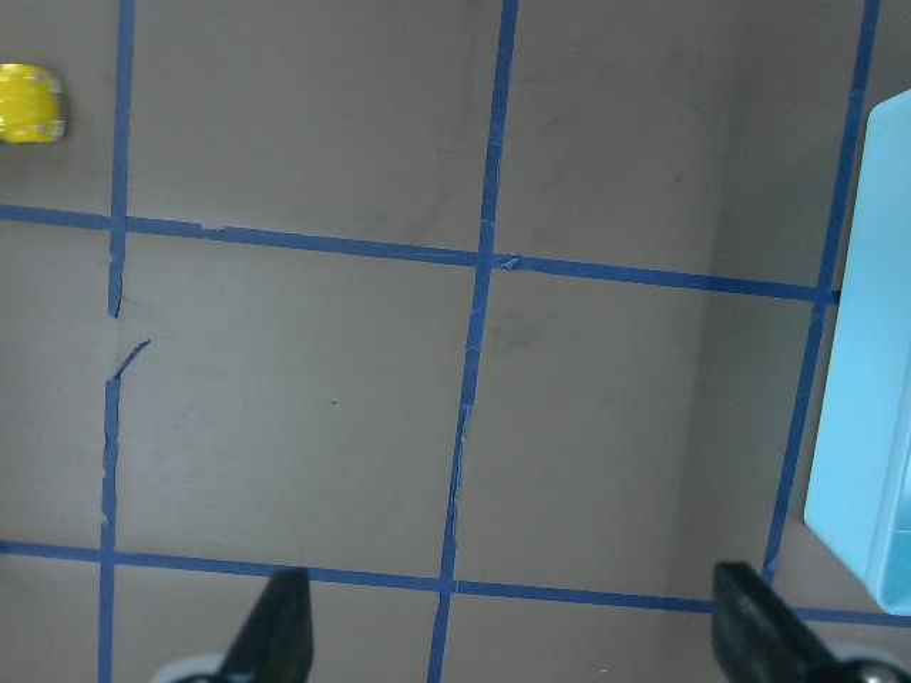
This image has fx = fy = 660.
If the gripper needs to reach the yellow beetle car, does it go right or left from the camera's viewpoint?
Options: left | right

left

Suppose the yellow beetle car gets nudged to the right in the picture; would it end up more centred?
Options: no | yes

yes

